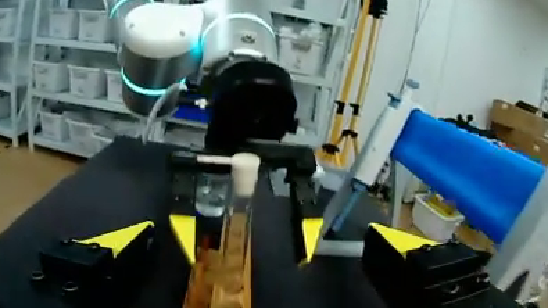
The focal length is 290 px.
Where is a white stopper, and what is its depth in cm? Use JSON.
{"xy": [246, 164], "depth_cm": 20.2}
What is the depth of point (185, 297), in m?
0.30
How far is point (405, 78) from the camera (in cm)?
245.5
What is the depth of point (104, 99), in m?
1.93
